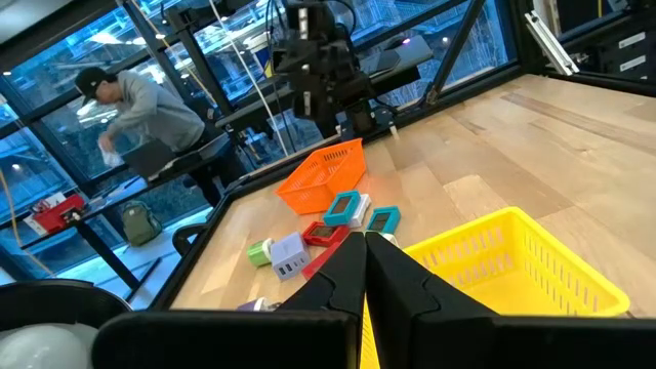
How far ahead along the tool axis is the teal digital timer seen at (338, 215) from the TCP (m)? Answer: 0.304 meters
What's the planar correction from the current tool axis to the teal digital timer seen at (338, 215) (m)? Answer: left by 0.001 meters and down by 0.129 meters
